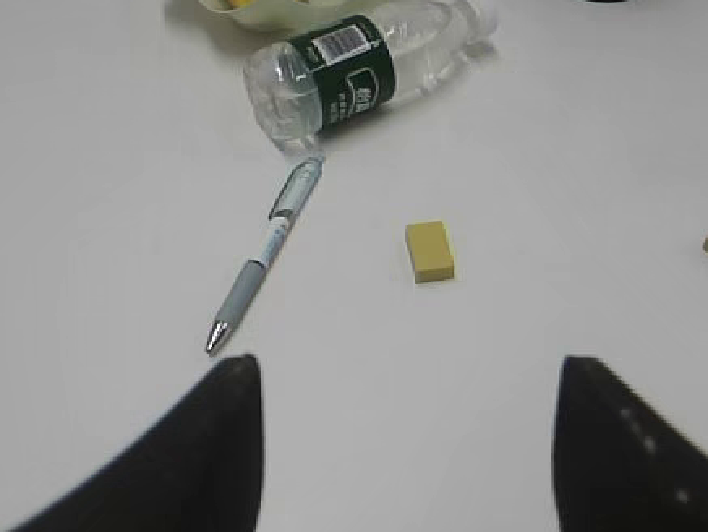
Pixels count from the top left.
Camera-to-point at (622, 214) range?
roughly 45.5cm
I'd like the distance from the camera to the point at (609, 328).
roughly 40.9cm
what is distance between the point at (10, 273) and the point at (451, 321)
roughly 23.7cm
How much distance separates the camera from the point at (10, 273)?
roughly 44.0cm
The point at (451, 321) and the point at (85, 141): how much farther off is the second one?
roughly 8.7cm
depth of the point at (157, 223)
roughly 45.9cm
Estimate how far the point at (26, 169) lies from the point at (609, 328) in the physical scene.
roughly 34.9cm
